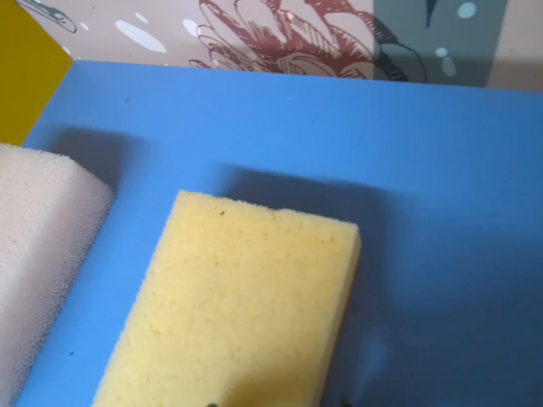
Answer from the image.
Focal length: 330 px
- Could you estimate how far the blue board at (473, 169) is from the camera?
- Roughly 12.0cm.
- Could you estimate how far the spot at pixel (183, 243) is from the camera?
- Roughly 12.1cm.
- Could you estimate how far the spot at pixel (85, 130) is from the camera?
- Roughly 20.3cm.
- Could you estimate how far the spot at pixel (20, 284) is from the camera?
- Roughly 13.5cm.
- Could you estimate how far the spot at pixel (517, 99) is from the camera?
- Roughly 12.7cm.
